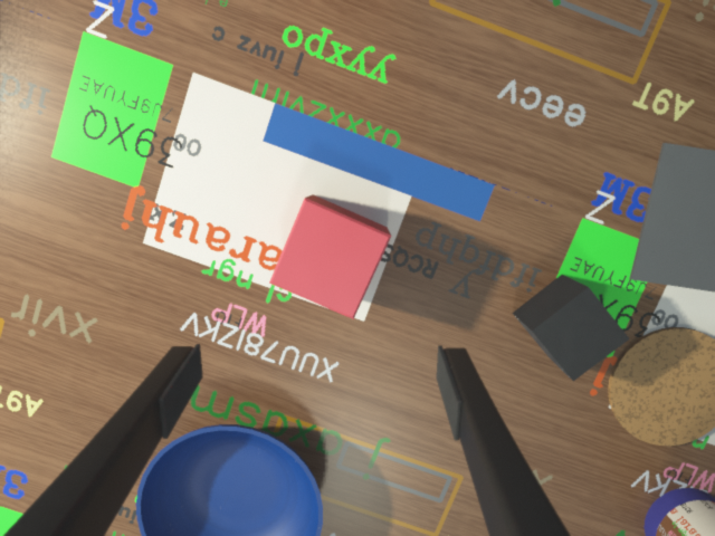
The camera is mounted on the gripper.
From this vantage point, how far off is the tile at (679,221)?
34.0 centimetres
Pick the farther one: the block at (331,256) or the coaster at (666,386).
the coaster
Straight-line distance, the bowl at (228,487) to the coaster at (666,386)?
31.4 centimetres
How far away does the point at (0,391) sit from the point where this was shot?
36.8 centimetres
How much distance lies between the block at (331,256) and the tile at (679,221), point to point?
23.0 centimetres
